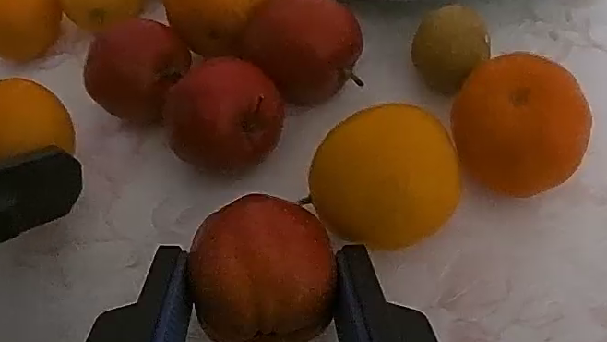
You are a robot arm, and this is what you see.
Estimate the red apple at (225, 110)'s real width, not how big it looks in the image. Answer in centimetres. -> About 3.1 cm.
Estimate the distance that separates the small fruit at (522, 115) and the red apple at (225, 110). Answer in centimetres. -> About 7.2 cm.
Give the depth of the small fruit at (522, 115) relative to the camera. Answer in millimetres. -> About 121 mm.
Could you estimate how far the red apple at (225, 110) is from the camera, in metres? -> About 0.141 m.
